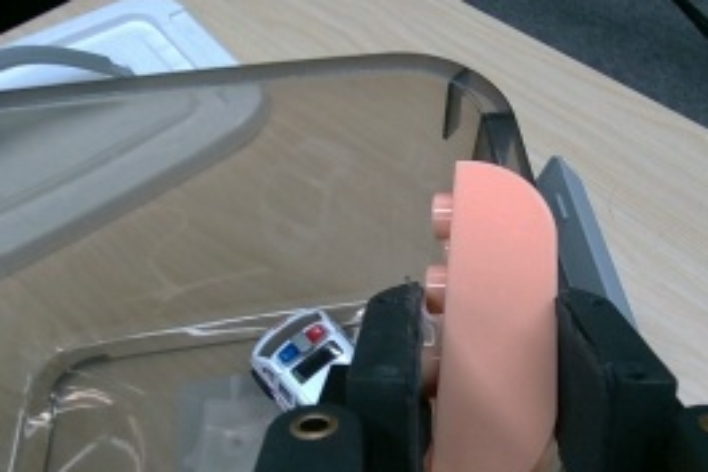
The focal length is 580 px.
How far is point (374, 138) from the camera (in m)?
0.215
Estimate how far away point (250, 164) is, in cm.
22.1
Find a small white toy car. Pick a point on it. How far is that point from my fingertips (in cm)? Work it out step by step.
Where the fingertips would meet: at (478, 339), depth ≈ 11.2 cm
Small white toy car: at (307, 344), depth ≈ 23.1 cm
Ahead = object depth - fingertip depth = 23.1 - 11.2 = 11.9 cm
Right of the fingertips ≈ -5.9 cm
Down from the fingertips ≈ 1.1 cm
Distance = sqrt(ahead^2 + right^2 + down^2) = sqrt(11.9^2 + (-5.9)^2 + 1.1^2) = 13.3 cm
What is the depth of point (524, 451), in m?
0.094
